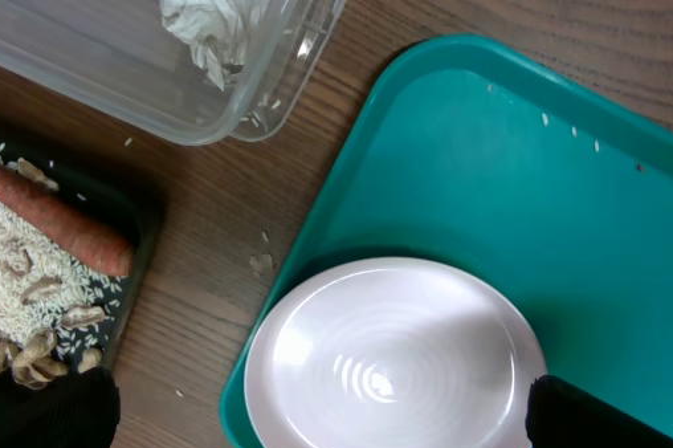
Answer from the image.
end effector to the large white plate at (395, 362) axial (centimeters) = 15.0
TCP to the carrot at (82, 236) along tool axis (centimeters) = 15.5
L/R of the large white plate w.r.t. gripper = right
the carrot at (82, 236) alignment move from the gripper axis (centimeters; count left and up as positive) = [+14.2, -3.6]
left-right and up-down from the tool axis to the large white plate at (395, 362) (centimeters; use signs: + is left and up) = [-4.7, -12.6]
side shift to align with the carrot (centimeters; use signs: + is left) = +14.2
